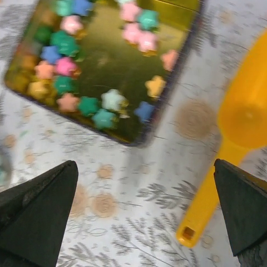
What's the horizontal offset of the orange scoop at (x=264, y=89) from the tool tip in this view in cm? Right by 11.0 cm
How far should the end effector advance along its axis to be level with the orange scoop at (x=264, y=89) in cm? 9.3 cm
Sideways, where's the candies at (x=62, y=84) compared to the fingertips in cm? Left by 9.9 cm
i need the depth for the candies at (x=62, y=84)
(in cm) 28.7 cm
